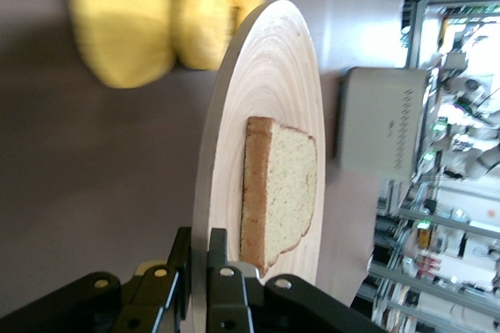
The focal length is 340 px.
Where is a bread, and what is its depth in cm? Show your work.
Position in the image: (281, 152)
Endpoints: (275, 262), (283, 125)
Size in pixels = sqrt((283 - 275)**2 + (262 - 125)**2) = 137 px
Physical size ~ 9.8 cm
Distance = focal length * physical size / size in pixels = 340 * 9.8 / 137 = 24.3 cm
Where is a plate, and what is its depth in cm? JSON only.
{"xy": [267, 78], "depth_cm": 23.9}
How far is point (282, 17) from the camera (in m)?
0.23
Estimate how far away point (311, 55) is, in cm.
28.1
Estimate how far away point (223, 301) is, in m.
0.10
